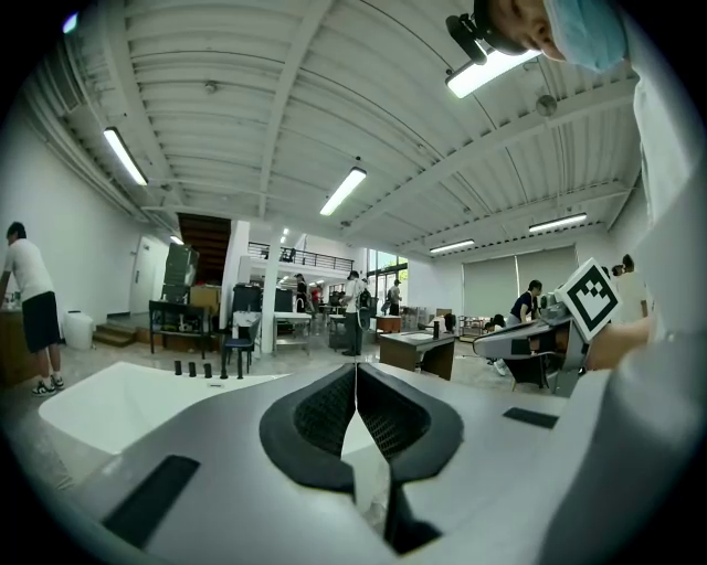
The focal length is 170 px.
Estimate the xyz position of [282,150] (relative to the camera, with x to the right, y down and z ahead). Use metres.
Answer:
(-0.899, -1.626, 1.659)

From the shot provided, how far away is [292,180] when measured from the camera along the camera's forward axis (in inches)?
88.63

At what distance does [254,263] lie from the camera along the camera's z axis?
482.0cm

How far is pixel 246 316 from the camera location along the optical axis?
237.9 cm

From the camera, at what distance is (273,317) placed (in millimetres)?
2973

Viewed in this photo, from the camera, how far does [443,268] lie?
17.220 ft

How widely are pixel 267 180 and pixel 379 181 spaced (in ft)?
5.346

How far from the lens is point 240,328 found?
2.282 metres

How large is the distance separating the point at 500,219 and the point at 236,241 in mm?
5449

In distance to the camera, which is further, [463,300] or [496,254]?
[463,300]

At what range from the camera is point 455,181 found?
78.12 inches

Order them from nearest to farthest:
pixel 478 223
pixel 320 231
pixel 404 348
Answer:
1. pixel 404 348
2. pixel 478 223
3. pixel 320 231

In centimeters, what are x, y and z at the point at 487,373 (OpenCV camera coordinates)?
(212.9, 148.5, 204.0)

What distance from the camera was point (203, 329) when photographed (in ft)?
7.343

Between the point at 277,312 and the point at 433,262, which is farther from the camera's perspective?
the point at 433,262

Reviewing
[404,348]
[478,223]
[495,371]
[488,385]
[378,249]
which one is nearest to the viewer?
[404,348]

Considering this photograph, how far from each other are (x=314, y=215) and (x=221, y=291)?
246.6 cm

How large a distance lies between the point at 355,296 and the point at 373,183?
2.047 meters

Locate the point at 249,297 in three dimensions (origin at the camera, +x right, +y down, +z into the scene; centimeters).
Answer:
(-210.2, 32.6, 299.0)

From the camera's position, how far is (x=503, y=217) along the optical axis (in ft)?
7.943

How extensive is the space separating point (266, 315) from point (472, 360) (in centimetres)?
413.4

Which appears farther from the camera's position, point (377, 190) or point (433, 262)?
point (433, 262)

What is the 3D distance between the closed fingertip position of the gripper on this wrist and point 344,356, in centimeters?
336.8

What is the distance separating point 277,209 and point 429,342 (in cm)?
351.8

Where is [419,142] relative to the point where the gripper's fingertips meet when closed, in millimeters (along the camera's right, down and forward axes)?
(718, -1615, 1376)

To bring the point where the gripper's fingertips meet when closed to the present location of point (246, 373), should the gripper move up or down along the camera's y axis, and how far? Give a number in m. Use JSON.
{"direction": "down", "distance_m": 1.183}

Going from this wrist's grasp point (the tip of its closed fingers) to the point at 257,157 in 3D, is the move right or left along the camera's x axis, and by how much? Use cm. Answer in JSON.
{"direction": "left", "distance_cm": 128.0}
